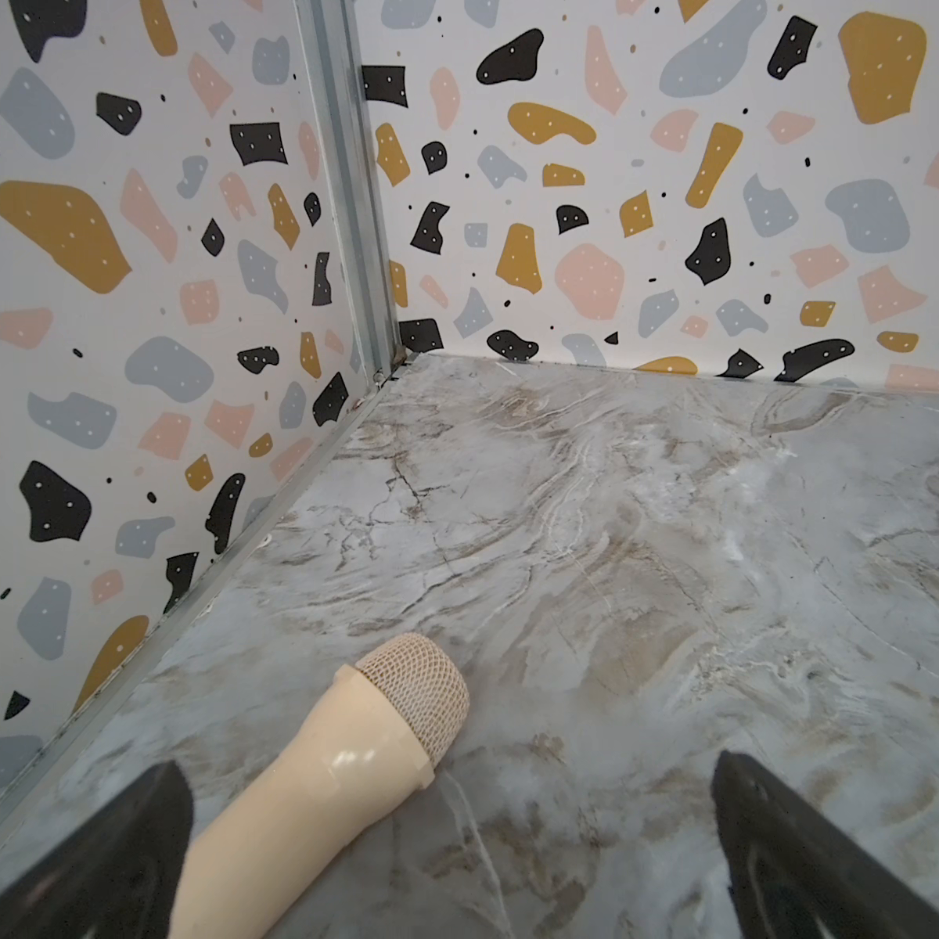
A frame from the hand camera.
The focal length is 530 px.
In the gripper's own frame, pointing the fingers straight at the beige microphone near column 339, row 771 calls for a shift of 37mm left and 63mm down.
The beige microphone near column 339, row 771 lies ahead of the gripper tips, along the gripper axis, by 49mm.
